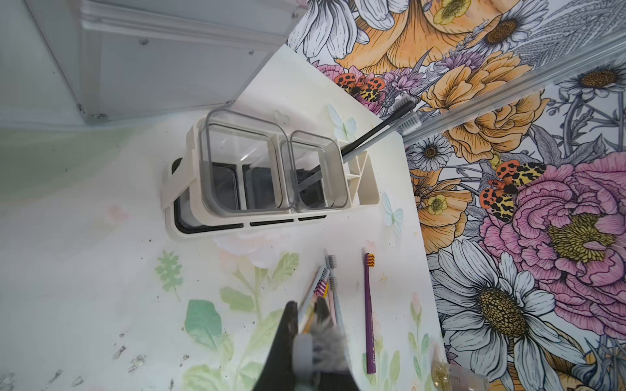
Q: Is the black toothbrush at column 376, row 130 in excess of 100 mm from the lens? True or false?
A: True.
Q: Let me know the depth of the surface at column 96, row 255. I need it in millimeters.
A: 179 mm.
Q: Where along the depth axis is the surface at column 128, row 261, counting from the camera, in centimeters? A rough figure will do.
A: 19 cm.
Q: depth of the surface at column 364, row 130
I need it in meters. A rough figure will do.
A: 0.57 m.
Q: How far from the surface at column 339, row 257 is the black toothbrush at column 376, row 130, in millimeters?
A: 218 mm.
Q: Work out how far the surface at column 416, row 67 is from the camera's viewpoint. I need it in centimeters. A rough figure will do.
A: 53 cm.
